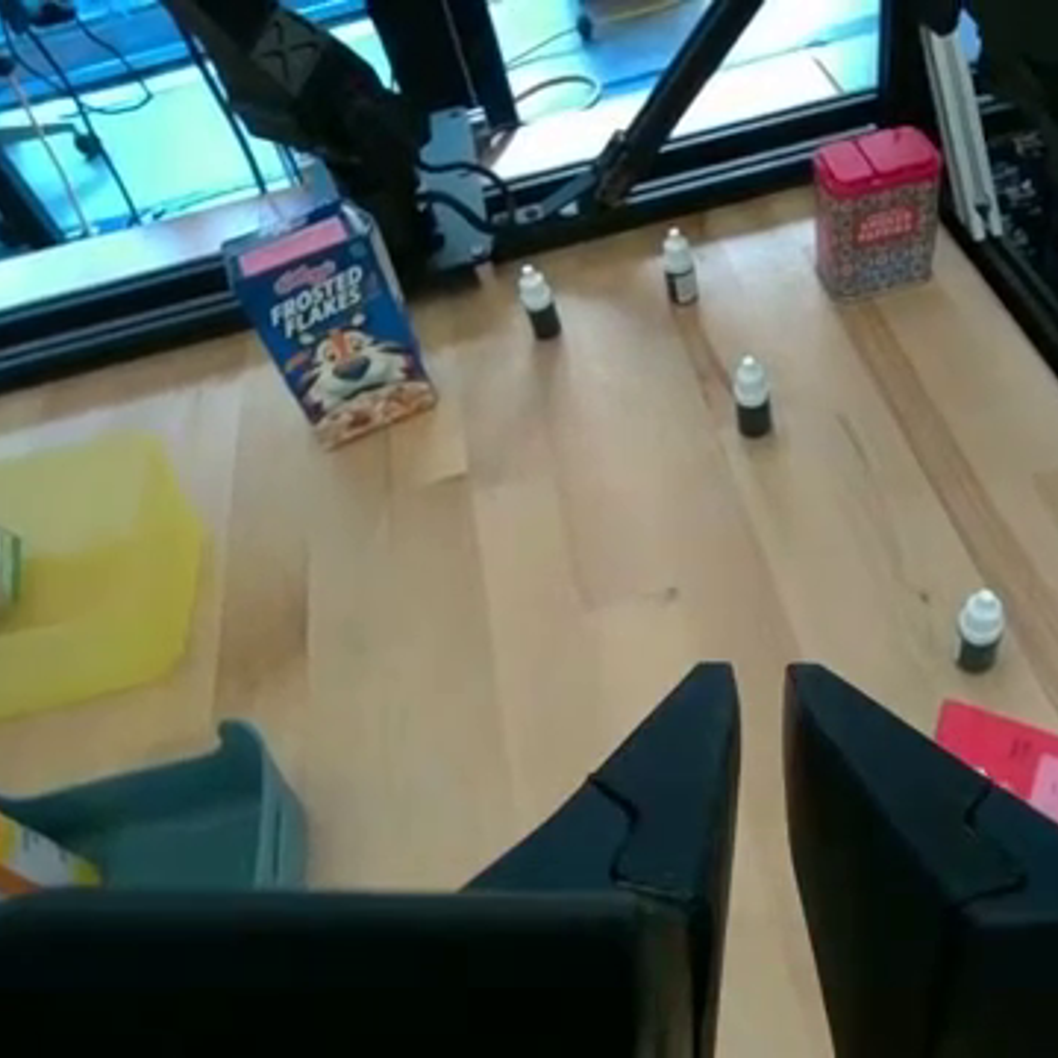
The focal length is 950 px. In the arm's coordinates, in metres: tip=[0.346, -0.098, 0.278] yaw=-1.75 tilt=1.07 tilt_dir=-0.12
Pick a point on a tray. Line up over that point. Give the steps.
Tray: pixel (189, 824)
Where the gripper would land: below the image
Gap right in the image ≈ -0.259 m
Gap up in the image ≈ 0.127 m
Image right, in the arm's axes = (cos(yaw), sin(yaw)) = (cos(-1.75), sin(-1.75)) = (-0.178, -0.984)
Image up, in the arm's axes = (-sin(yaw), cos(yaw)) = (0.984, -0.178)
Move = gap right × image right + gap up × image up = -0.259 × (-0.178, -0.984) + 0.127 × (0.984, -0.178) = (0.171, 0.232) m
Target = tip + move = (0.346, -0.098) + (0.171, 0.232) = (0.517, 0.134) m
Distance to move = √(0.171² + 0.232²) = 0.288 m
Already lined up (within 0.02 m)? 0.288 ≥ 0.02, so no
